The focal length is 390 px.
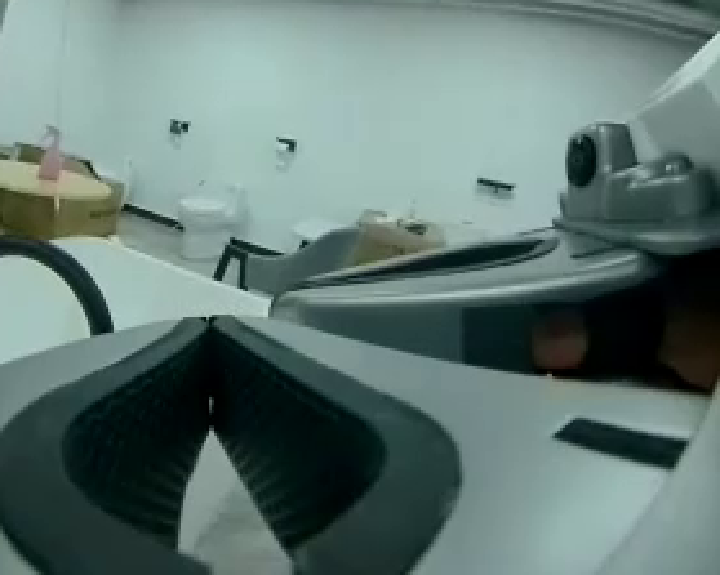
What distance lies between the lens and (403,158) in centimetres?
303.3

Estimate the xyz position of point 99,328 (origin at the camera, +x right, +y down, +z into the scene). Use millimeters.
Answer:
(-231, 55, 323)

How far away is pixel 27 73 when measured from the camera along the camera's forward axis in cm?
200.3

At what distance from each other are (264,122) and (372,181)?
1019 millimetres

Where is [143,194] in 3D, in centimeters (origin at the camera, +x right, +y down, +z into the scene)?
(-198.8, -78.3, 322.8)

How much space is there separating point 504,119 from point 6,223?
146.92 inches

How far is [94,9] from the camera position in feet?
7.797

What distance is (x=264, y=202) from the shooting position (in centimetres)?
319.3

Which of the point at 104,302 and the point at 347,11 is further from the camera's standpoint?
the point at 347,11

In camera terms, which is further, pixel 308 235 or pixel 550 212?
pixel 550 212

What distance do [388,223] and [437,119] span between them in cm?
97.9

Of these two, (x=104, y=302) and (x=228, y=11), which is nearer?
(x=104, y=302)

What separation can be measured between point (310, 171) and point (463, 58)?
149.6 cm

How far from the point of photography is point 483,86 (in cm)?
285.6

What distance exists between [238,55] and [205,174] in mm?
1119

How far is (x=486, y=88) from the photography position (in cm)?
286.2

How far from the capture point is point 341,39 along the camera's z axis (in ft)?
9.116

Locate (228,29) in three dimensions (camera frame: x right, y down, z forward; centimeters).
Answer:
(-101.8, -221.2, 276.5)

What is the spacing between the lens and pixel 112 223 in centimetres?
253.5

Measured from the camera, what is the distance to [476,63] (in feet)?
9.210

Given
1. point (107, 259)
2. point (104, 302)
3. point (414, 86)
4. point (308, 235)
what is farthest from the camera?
point (414, 86)

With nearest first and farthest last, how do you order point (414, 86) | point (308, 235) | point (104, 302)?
point (104, 302) → point (308, 235) → point (414, 86)

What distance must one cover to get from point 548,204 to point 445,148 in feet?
2.923
